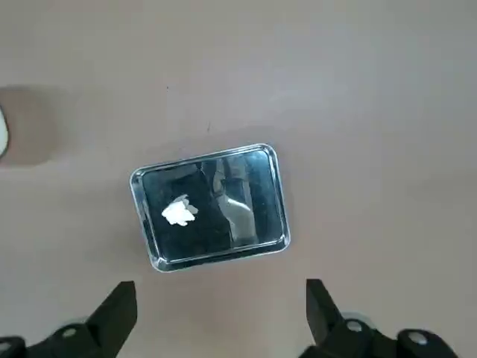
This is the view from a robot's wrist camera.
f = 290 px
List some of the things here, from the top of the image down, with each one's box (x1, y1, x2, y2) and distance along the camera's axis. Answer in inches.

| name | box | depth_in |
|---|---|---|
| white object | [0, 108, 8, 156] | 19.7 |
| silver metal tray | [130, 144, 290, 271] | 21.0 |
| white object | [162, 194, 198, 227] | 21.0 |

